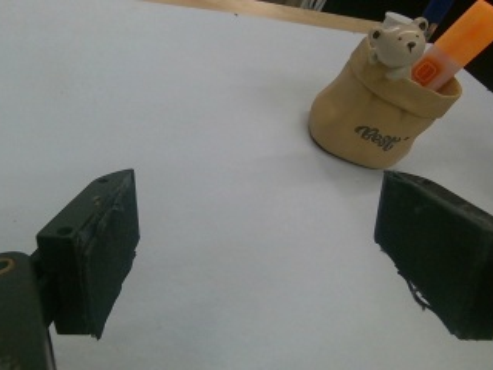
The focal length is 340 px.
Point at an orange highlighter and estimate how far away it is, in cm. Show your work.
Pixel: (462, 39)
Edge pixels: (445, 32), (472, 59)
Size in the image = √((472 - 445)² + (59 - 32)²) = 38 px
True size ≈ 2.7 cm
Depth = focal length · true size / size in the image = 340 · 2.7 / 38 = 24.2 cm
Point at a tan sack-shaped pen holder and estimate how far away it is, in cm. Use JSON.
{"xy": [378, 116], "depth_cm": 23.3}
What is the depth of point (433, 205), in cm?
8.1
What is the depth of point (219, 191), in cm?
20.8
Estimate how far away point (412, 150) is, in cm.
31.7
